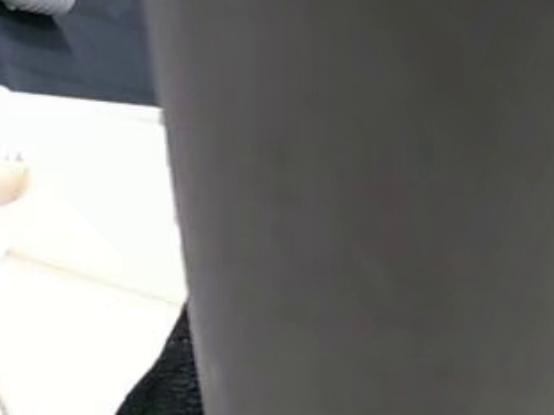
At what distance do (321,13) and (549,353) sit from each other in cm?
2.9

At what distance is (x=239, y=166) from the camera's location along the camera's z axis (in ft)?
0.18

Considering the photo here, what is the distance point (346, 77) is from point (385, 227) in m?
0.01

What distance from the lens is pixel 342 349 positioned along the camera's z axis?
55mm

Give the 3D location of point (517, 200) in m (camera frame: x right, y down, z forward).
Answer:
(0.016, -0.001, 0.048)

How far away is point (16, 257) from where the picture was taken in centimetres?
28.4

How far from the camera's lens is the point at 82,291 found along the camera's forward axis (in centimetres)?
29.6

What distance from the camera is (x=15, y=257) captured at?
284 mm

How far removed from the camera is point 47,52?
0.47 meters

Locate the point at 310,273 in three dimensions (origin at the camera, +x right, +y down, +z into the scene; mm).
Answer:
(3, 5, 54)

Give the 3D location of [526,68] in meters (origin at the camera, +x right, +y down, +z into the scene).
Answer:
(0.016, -0.009, 0.046)

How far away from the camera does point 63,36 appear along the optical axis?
1.623 ft

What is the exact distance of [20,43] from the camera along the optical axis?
46.0 cm

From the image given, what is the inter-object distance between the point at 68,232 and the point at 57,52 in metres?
0.21

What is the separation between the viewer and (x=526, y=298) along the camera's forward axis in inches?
1.95
